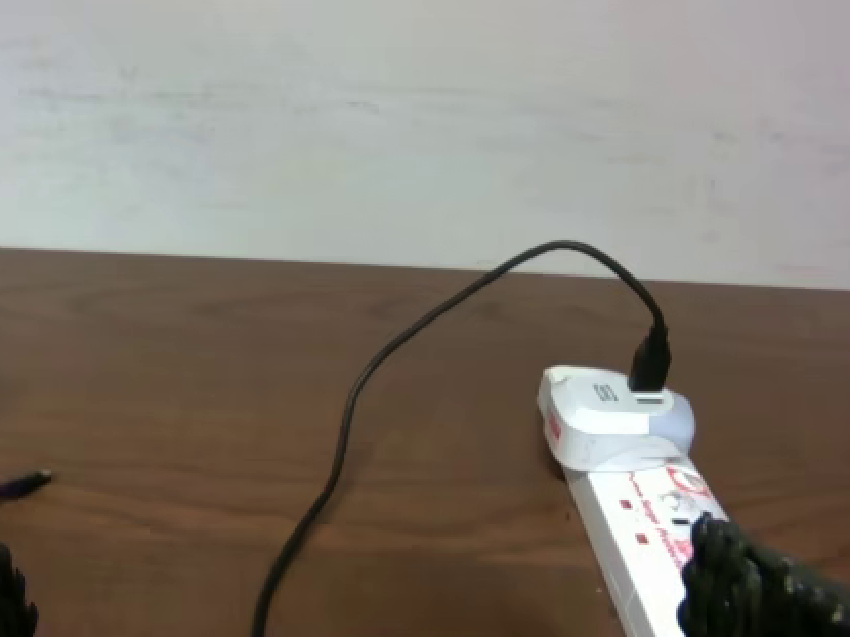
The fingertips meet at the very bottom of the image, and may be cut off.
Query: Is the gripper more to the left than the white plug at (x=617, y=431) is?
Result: Yes.
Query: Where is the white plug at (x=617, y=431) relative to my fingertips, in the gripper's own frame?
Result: Right by 134 mm; down by 92 mm; forward by 210 mm.
